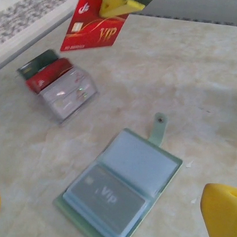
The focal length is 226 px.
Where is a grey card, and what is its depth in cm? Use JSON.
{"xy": [105, 196], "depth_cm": 29.1}
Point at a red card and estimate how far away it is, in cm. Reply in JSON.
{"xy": [93, 30], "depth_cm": 22.1}
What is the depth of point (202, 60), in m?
0.484
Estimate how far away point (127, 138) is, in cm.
34.5
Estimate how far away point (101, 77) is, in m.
0.491
